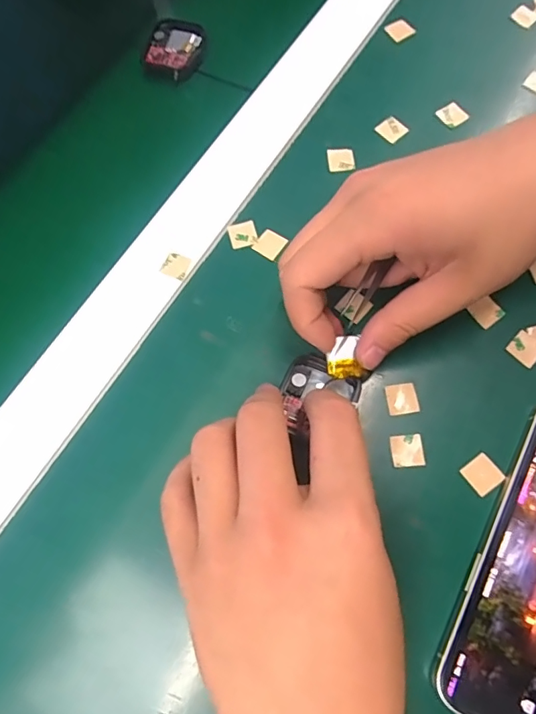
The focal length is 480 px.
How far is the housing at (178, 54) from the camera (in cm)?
32.1
